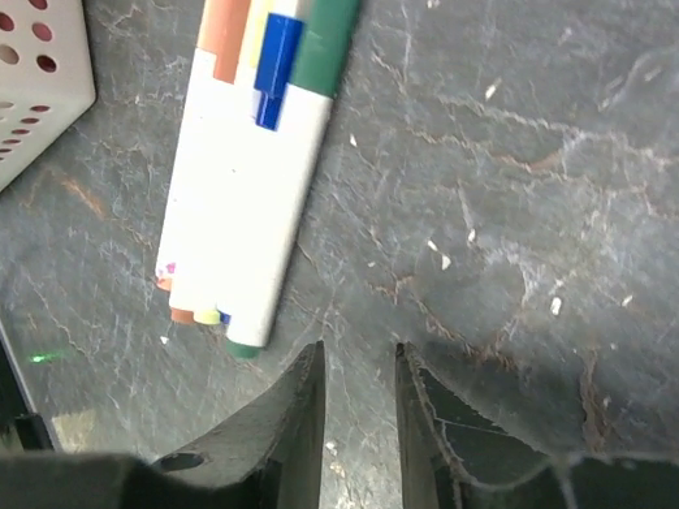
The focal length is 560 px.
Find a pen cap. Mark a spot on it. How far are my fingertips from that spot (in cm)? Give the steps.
Where the fingertips would meet: at (360, 354), depth ≈ 15.0 cm
Pen cap: at (329, 29), depth ≈ 15.8 cm
Ahead = object depth - fingertip depth = 15.8 - 15.0 = 0.8 cm
Right of the fingertips ≈ -0.9 cm
Down from the fingertips ≈ -9.0 cm
Total distance = √(ahead² + right² + down²) = √(0.8² + (-0.9)² + (-9.0)²) = 9.1 cm
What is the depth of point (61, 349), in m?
0.328
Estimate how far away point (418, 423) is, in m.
0.101
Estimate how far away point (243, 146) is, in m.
0.184
